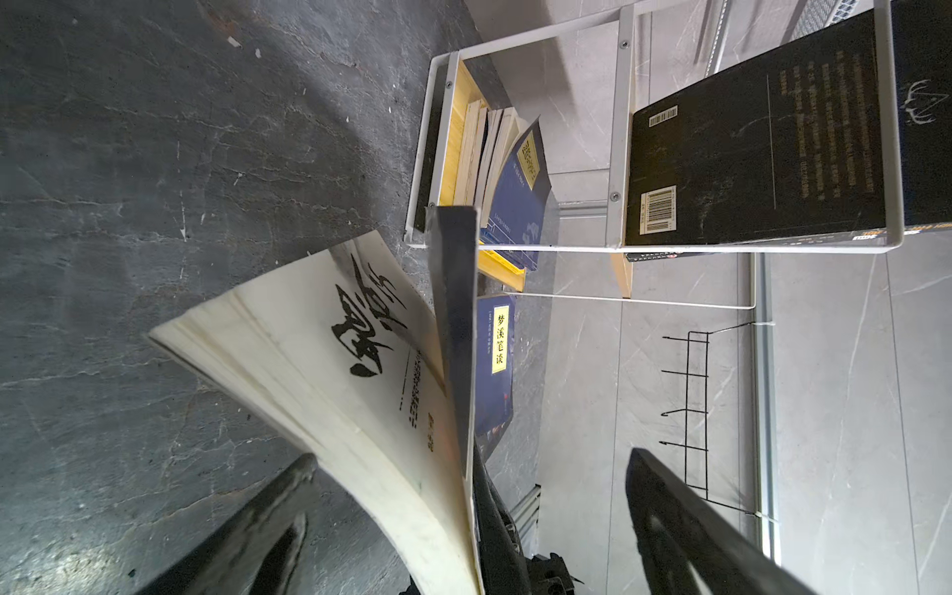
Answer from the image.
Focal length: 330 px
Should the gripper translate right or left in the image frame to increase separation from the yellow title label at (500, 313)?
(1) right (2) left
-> 2
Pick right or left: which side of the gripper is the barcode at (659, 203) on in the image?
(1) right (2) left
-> 1
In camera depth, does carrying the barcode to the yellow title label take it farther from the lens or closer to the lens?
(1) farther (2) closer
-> 1
